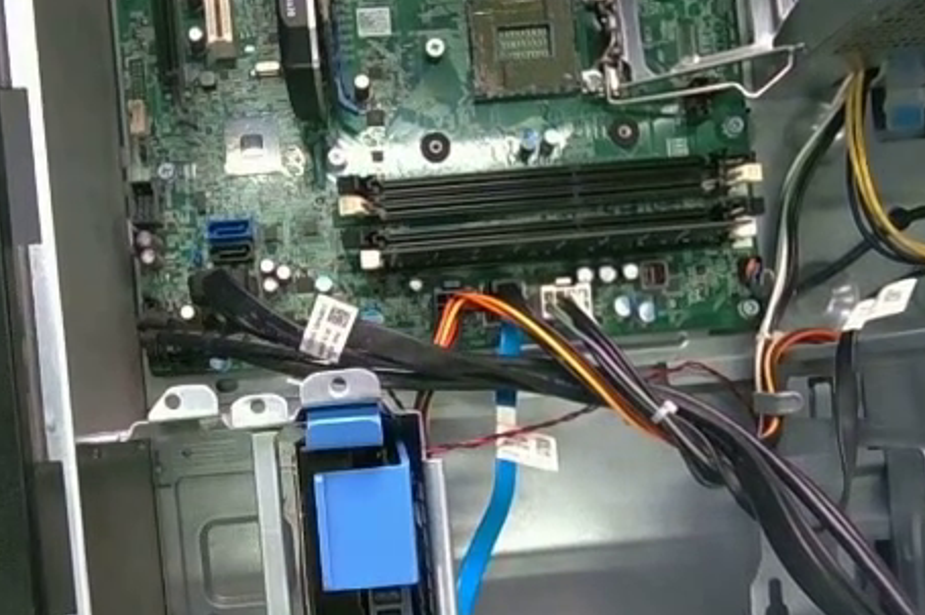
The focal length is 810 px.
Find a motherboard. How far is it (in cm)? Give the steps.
Position in the image: (373, 119)
Edge pixels: (125, 129), (748, 129)
Size in the image = 748 − 125 = 623 px
Real size ≈ 24.5 cm
Distance from the camera = focal length × real size ÷ size in the image = 810 × 24.5 ÷ 623 = 31.9 cm
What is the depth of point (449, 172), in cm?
31.9
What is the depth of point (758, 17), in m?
0.30
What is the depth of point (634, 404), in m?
0.26
